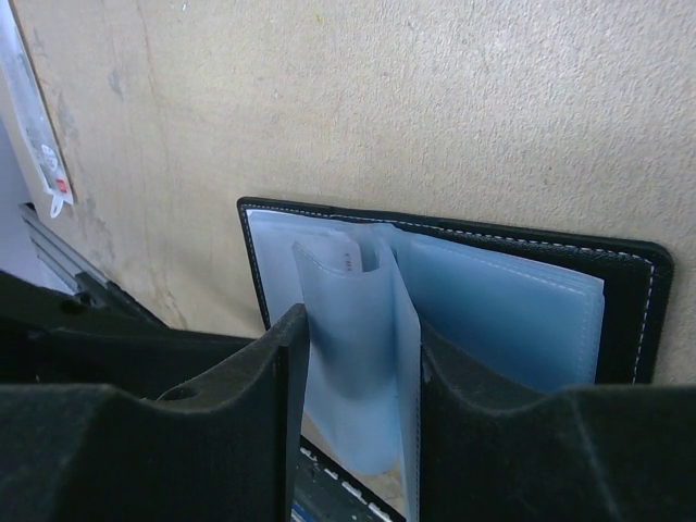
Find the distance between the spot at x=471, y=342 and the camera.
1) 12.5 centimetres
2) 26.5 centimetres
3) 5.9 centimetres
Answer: 1) 12.5 centimetres
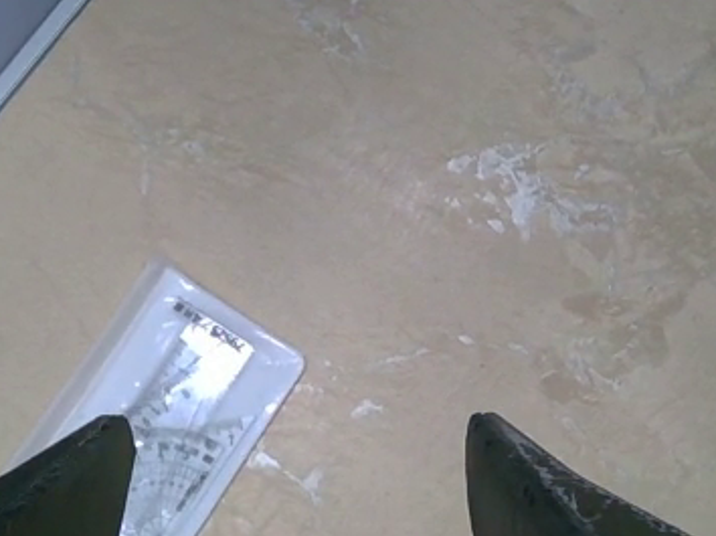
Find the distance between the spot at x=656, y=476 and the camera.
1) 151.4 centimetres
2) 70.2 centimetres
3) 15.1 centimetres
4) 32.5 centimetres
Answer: 4) 32.5 centimetres
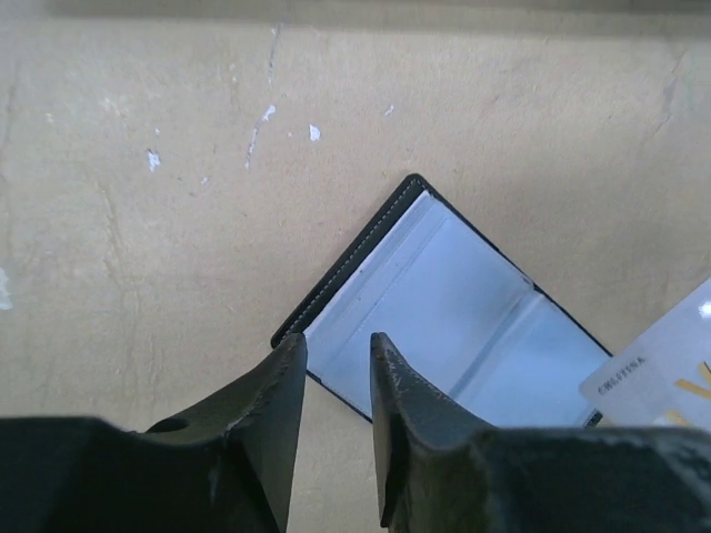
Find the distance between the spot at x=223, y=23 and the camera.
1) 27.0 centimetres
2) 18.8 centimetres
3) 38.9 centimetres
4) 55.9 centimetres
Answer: 2) 18.8 centimetres
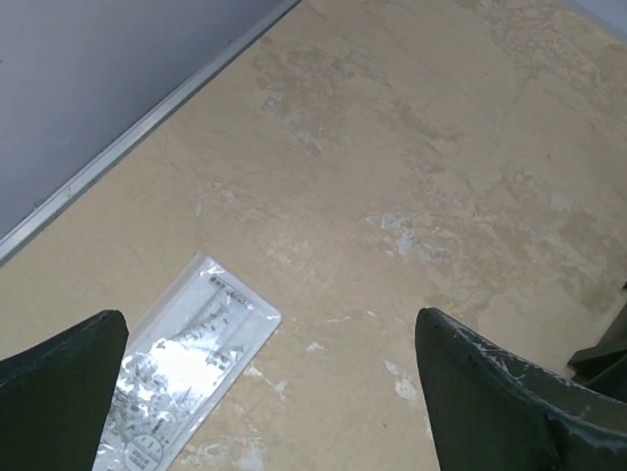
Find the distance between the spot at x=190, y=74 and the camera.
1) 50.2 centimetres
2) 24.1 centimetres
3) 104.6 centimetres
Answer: 1) 50.2 centimetres
